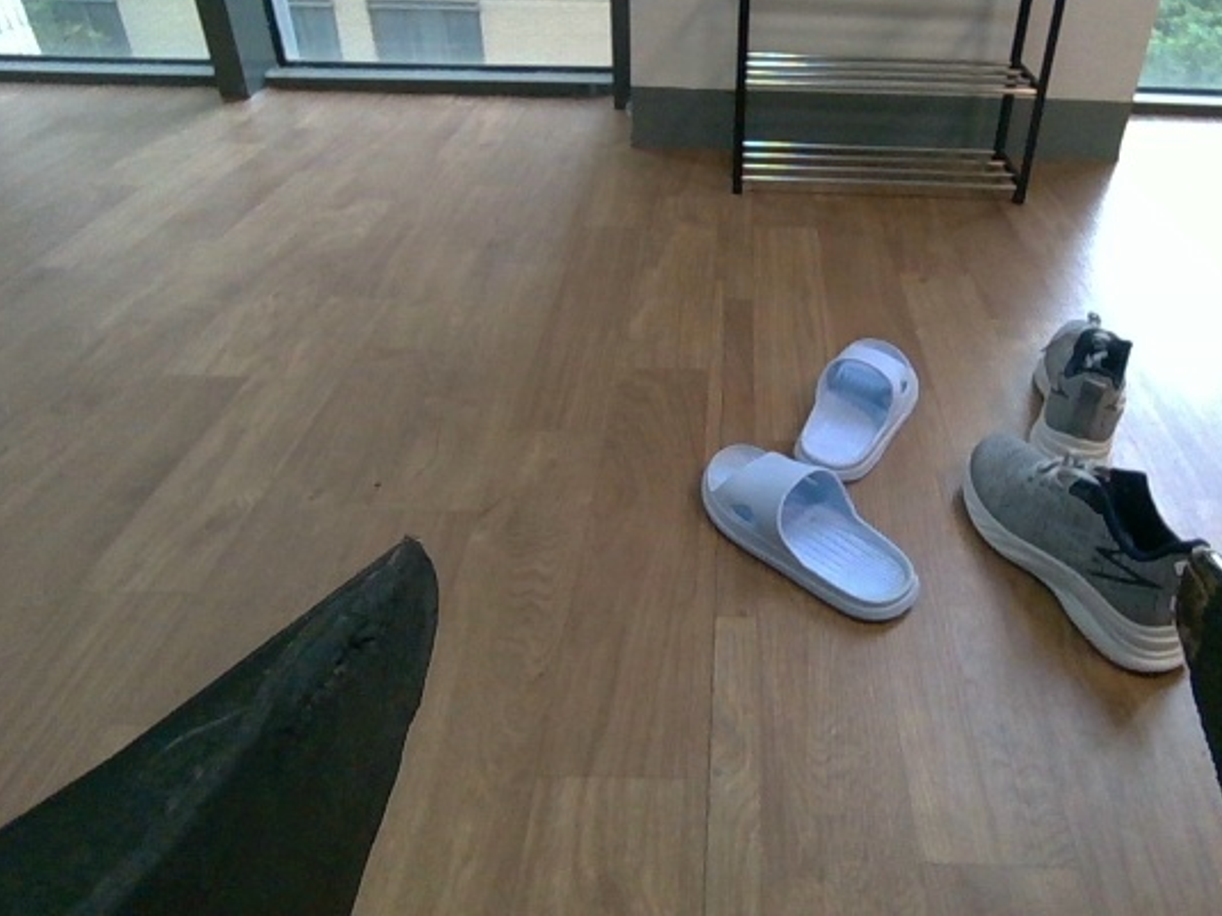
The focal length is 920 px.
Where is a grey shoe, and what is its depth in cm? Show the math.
Pixel: (1079, 526)
Edges: (1048, 585), (1145, 485)
Size in pixels = √((1145 - 1048)² + (585 - 485)²) = 139 px
Real size ≈ 11.6 cm
Distance from the camera = focal length × real size / size in pixels = 920 × 11.6 / 139 = 76.8 cm
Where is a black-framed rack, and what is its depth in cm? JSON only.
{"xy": [766, 163], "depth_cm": 165.6}
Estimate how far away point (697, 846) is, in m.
0.589
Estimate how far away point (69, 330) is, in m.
1.131
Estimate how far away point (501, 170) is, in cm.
162.2
